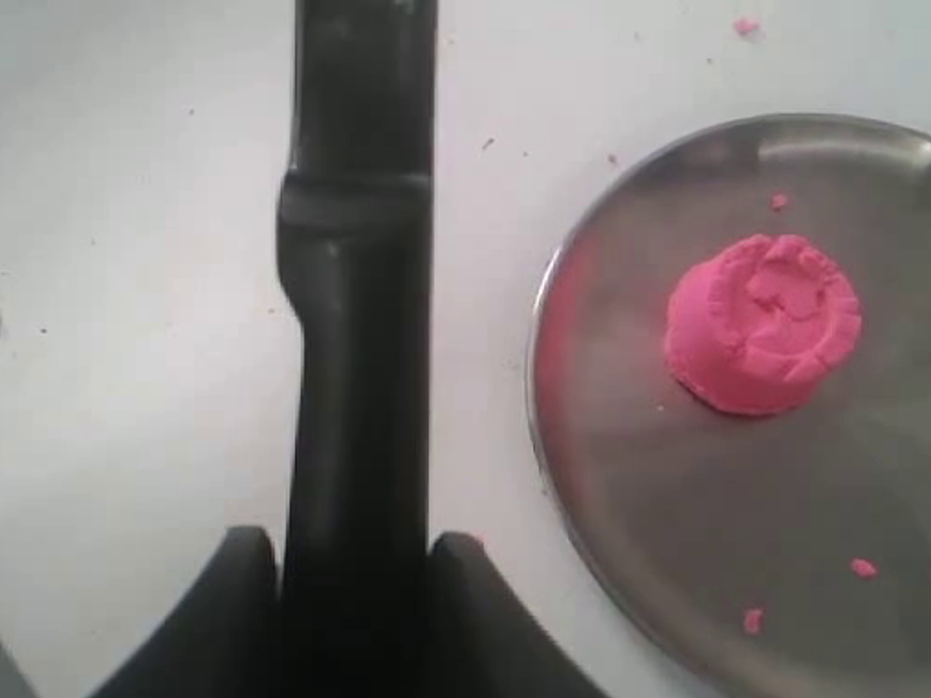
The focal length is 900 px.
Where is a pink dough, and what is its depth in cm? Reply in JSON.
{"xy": [759, 325], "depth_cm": 36.7}
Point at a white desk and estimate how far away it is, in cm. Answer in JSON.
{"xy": [112, 273], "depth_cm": 43.0}
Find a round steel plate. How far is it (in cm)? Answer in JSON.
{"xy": [664, 550], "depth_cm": 35.7}
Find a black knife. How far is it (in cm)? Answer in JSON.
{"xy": [358, 365], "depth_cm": 11.1}
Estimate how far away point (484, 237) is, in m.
0.431
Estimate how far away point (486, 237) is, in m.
0.431
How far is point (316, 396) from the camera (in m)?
0.112
